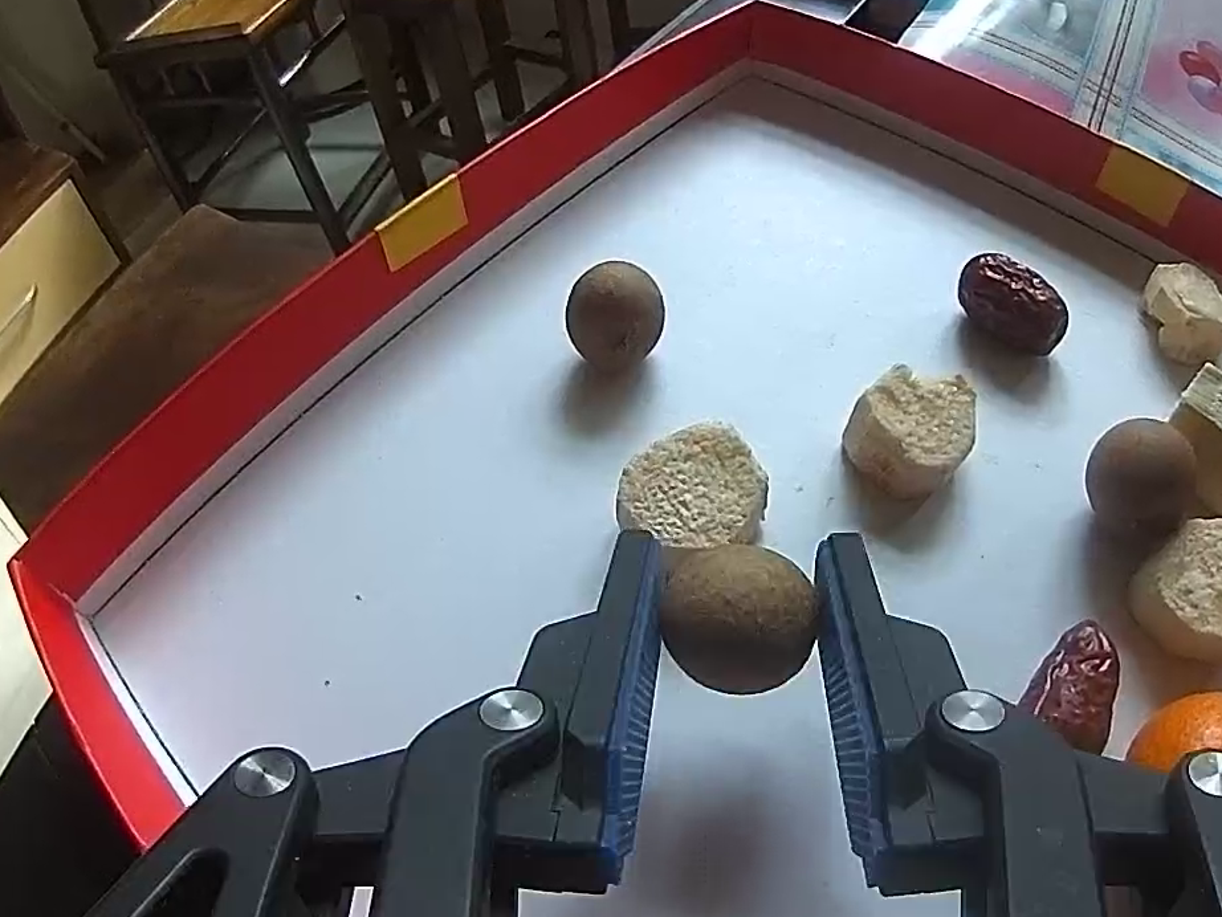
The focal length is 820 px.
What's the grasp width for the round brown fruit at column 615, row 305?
0.8 inches.

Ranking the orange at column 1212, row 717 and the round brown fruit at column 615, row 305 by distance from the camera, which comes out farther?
The round brown fruit.

